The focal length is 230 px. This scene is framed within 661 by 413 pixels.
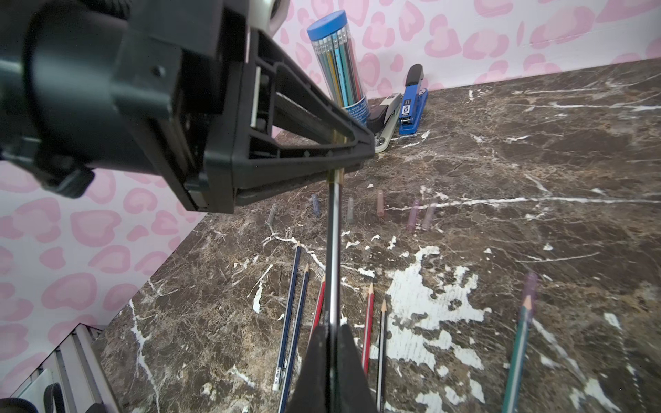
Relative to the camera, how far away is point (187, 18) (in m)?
0.068

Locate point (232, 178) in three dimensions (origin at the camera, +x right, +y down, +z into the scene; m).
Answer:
(-0.039, -0.011, 0.095)

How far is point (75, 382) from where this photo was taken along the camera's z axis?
35.9cm

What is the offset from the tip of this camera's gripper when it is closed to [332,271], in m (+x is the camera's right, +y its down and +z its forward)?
(0.001, -0.026, 0.003)

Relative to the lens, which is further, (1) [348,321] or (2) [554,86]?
(2) [554,86]

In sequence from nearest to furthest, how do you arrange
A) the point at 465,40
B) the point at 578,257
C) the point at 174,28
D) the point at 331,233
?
1. the point at 174,28
2. the point at 331,233
3. the point at 578,257
4. the point at 465,40

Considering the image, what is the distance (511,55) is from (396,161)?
1.001 ft

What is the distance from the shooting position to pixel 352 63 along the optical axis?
0.405m

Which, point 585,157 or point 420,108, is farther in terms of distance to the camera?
point 420,108

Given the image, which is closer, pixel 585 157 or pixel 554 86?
pixel 585 157

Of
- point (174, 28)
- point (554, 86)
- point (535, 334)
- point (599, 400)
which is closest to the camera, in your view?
point (174, 28)

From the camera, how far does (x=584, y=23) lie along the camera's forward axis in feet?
1.227

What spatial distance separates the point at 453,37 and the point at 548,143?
0.938ft

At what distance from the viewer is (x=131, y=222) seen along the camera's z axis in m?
0.502

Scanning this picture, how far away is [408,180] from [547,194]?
0.164 metres

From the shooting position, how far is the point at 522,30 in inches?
16.26

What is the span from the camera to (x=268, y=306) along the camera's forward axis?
317mm

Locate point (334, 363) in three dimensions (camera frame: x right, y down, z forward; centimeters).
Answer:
(0.2, 5.3, 8.5)

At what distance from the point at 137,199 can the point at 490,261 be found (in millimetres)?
648

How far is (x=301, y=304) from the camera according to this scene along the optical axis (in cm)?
29.5

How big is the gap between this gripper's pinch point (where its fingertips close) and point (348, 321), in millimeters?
185

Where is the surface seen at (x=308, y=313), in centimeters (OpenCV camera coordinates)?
(-2.4, 12.3, 28.8)

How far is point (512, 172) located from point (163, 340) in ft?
1.795

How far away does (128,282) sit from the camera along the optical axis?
0.509 metres

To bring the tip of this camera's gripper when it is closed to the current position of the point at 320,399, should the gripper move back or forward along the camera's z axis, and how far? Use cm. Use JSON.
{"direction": "back", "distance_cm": 3.3}

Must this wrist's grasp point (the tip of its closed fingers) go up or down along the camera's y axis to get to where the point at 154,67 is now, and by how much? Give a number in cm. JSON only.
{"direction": "up", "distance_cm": 8.5}

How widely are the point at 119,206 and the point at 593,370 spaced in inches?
28.23
